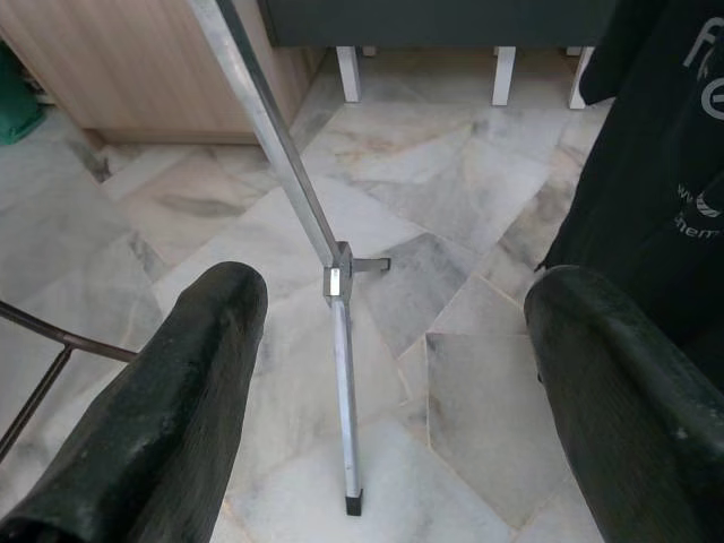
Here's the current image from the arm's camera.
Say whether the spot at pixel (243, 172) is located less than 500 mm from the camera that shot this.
no
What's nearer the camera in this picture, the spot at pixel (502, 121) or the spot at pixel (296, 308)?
the spot at pixel (296, 308)
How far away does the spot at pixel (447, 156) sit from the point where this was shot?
roughly 1075 mm
